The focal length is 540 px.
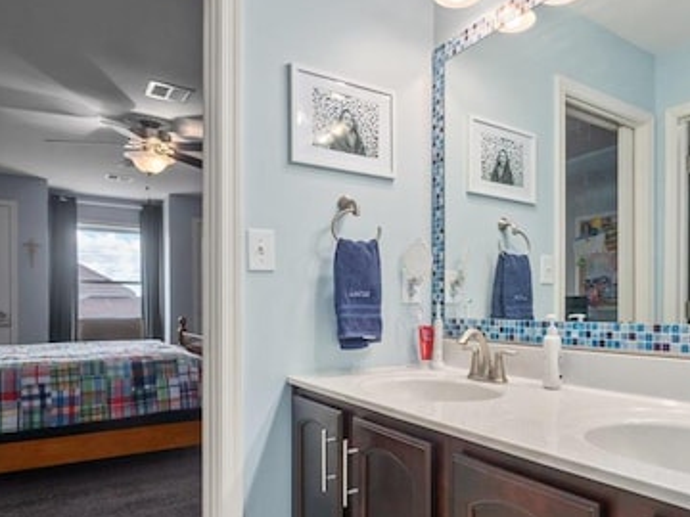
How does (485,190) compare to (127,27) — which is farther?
(127,27)

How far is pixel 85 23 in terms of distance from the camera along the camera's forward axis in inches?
119

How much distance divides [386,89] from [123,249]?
5.90 m

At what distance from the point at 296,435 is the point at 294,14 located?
1.33 meters

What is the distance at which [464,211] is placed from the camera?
190 centimetres

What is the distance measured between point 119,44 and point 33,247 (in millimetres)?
3768

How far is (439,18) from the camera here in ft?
6.86

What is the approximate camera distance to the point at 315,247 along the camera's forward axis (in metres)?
1.79

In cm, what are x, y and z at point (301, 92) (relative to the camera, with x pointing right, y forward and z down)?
(-11, 180, -51)

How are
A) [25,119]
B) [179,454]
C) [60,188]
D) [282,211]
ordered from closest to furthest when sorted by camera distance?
[282,211], [179,454], [25,119], [60,188]

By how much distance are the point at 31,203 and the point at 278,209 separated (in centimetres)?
541

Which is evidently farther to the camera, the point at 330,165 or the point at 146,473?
the point at 146,473

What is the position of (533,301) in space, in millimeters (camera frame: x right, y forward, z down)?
(610, 1630, 139)

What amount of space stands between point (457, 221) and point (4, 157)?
503 cm

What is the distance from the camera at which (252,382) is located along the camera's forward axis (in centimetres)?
165

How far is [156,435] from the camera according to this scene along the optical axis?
3.60 meters

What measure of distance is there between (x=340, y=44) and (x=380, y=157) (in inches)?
15.1

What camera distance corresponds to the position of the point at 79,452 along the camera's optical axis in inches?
133

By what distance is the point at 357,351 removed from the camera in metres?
1.84

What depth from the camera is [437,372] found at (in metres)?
1.80

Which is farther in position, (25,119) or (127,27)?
(25,119)

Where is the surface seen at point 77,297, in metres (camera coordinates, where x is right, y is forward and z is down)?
(-2.98, 6.78, 0.50)

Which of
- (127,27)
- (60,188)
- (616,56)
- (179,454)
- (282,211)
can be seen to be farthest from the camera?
(60,188)
